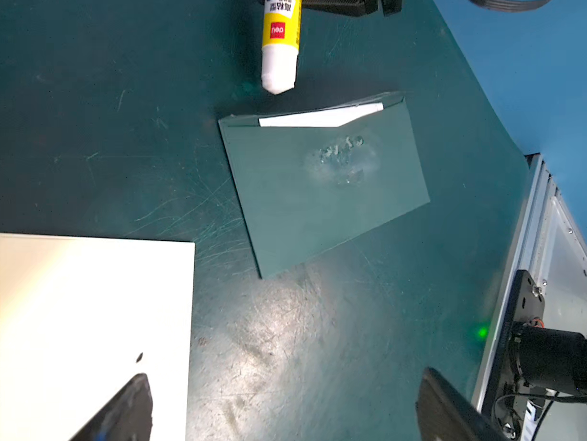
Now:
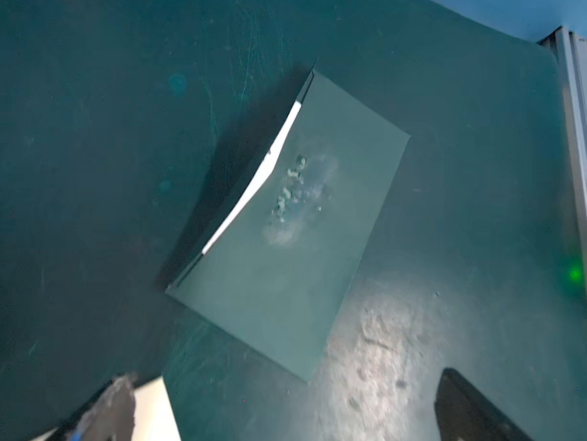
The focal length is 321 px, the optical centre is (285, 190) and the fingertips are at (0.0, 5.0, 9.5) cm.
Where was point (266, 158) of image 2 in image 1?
[336, 110]
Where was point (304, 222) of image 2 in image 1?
[334, 179]
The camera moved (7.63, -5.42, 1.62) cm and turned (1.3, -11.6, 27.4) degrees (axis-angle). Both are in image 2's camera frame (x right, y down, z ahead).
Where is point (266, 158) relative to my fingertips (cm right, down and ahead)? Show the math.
Same point in image 1: (336, 110)
Lens distortion: small
Without the rotation = (336, 110) rotated by (-1.3, 11.6, -27.4) degrees = (359, 84)
Disparity in x = 359 − 266 = 93 px
Pixels from centre = 359 − 285 = 74 px
Depth = (focal length × move right − pixels from centre × move ahead) ÷ disparity = (321 × 7.63 − 74 × 1.62) ÷ 93 = (2449.23 − 119.88) ÷ 93 = 2329.35 ÷ 93 = 25.0 cm
Right of the camera ≈ -1.5 cm
Down from the camera ≈ -2.3 cm
Offset = (right, down, depth) − fingertips = (-1.5, -2.3, 25.0) − (0.0, 5.0, 9.5) = (-1.5, -7.3, 15.5) cm
Would the fingertips close on that exact spot? no
